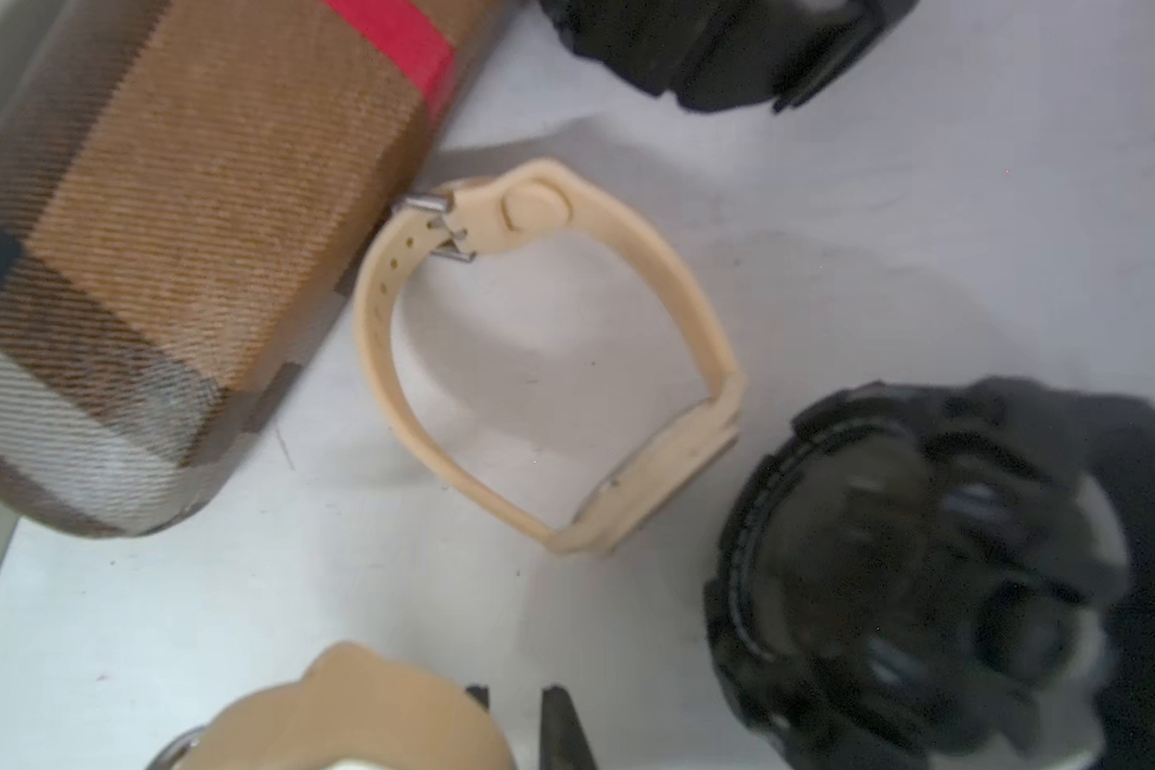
width of the tan watch at (480, 214) (centimetres)? Digits only.

6.9

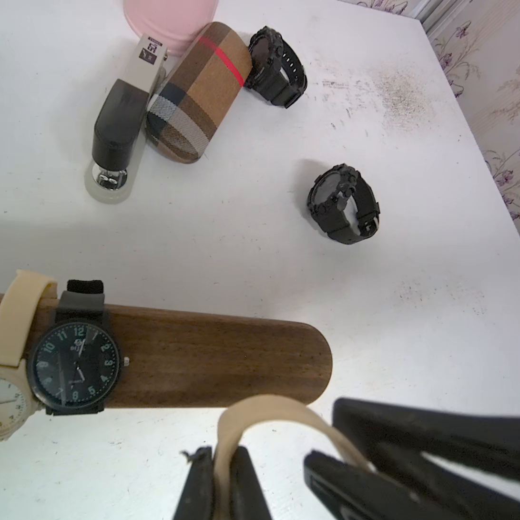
width of the plaid cylinder at (188, 108) (centimetres)? Digits only.

5.8

